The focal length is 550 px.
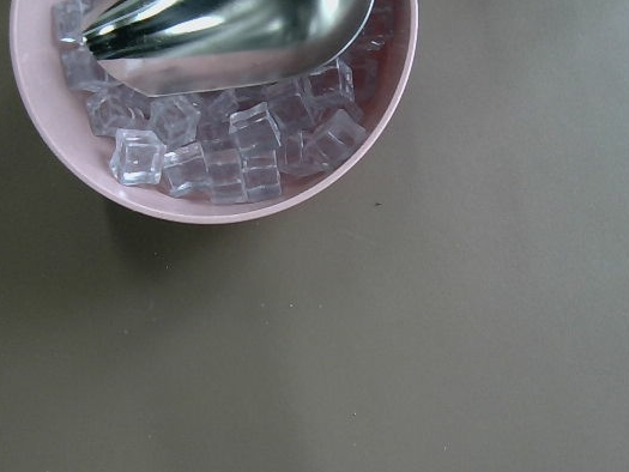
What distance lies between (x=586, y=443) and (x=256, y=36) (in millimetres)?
301

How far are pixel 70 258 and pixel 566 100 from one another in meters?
0.331

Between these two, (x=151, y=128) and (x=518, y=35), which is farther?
(x=518, y=35)

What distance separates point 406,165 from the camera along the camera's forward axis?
350 millimetres

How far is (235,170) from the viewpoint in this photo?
30.6 cm

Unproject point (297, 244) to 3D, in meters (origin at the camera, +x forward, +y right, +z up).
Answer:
(0.351, -0.011, -0.006)

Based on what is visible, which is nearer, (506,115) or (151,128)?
(151,128)

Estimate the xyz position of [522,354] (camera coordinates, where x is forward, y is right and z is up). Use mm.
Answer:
(339, 128, -73)

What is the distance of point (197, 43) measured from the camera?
26.5 centimetres

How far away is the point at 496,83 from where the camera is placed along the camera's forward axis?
1.148ft

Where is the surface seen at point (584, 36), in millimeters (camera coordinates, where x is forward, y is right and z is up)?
(349, 170, 126)

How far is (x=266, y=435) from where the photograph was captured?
345 mm

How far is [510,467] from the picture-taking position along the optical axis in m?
0.335

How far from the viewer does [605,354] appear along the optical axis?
1.103 ft

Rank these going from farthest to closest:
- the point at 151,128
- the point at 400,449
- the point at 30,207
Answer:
the point at 30,207
the point at 400,449
the point at 151,128

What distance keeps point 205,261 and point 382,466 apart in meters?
0.169

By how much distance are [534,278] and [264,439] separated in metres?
0.195

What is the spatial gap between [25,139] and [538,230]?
0.335m

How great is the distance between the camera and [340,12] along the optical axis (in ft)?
0.827

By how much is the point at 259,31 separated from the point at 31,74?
0.118 meters

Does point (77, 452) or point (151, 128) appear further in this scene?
point (77, 452)

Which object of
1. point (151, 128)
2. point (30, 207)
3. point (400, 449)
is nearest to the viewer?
point (151, 128)

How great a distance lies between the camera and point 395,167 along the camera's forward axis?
1.149 feet
